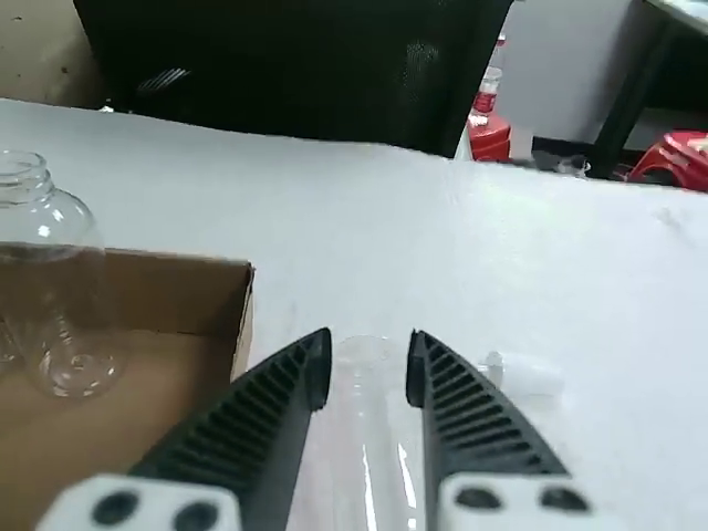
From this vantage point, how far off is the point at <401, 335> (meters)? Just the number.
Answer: 0.294
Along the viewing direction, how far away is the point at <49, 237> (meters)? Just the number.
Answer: 0.182
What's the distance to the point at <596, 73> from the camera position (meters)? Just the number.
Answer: 1.928
